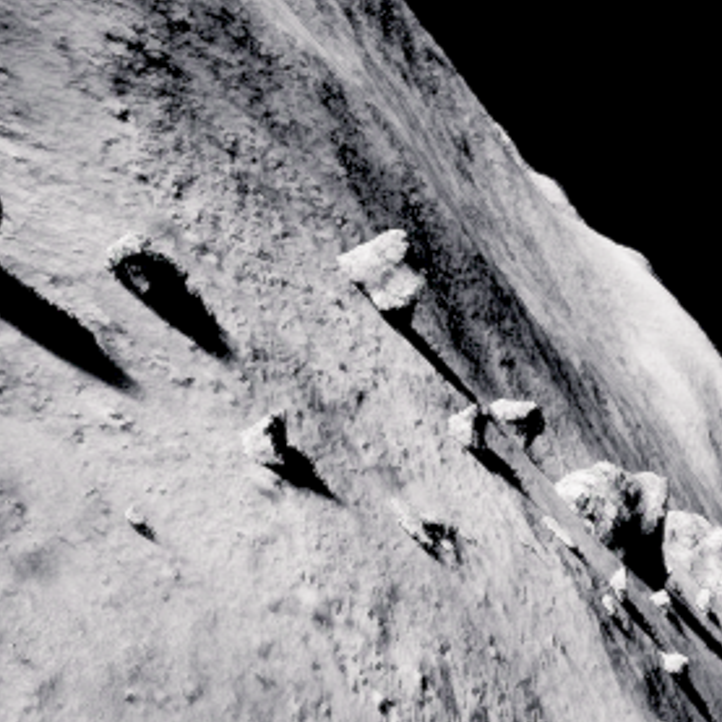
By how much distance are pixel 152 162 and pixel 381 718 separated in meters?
31.4

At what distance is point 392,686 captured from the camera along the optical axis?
19.1 metres

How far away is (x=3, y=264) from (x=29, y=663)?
44.8 ft

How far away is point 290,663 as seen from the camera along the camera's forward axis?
54.1 ft

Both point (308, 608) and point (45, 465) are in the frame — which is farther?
point (308, 608)

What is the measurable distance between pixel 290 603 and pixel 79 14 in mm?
38356

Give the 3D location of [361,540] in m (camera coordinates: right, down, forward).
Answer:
(0.07, 5.40, 25.28)

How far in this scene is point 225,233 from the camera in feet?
139

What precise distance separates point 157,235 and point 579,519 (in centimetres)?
3932

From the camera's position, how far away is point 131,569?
49.2 feet

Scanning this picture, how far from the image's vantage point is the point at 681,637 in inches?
2350

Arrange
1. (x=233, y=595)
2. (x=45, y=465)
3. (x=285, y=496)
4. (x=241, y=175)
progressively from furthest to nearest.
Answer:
1. (x=241, y=175)
2. (x=285, y=496)
3. (x=233, y=595)
4. (x=45, y=465)

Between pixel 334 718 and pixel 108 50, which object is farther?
pixel 108 50

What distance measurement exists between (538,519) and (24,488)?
36.3 meters

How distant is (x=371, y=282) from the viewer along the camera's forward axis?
54.9 meters

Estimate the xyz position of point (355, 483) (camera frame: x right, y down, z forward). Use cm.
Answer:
(-10, 425, 2925)

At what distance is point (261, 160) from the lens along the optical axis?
57108 mm

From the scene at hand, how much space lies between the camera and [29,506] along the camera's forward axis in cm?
1424

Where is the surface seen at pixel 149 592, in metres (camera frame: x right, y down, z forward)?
(-3.62, 4.01, 14.80)

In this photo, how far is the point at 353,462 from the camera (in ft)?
102

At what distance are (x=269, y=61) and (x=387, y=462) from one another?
53557 millimetres

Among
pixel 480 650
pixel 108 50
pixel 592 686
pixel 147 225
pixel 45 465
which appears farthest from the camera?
pixel 108 50

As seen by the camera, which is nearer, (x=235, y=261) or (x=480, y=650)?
(x=480, y=650)
